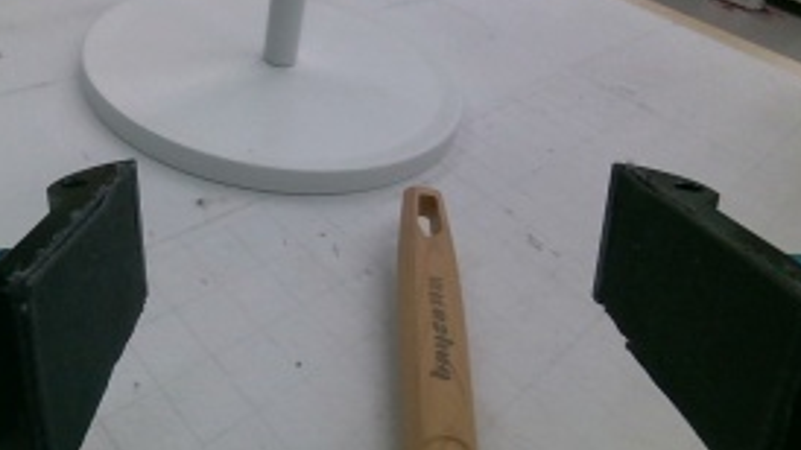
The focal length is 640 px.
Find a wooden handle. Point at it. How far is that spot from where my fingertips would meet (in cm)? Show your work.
Where the fingertips would meet: at (364, 211), depth ≈ 11.4 cm
Wooden handle: at (437, 381), depth ≈ 19.1 cm
Forward = object depth - fingertip depth = 19.1 - 11.4 = 7.7 cm
Right of the fingertips ≈ 2.9 cm
Down from the fingertips ≈ 5.7 cm
Straight-line distance = √(forward² + right² + down²) = √(7.7² + 2.9² + 5.7²) = 10.0 cm
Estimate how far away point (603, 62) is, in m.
0.459
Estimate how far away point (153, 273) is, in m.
0.234
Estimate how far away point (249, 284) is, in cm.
23.7
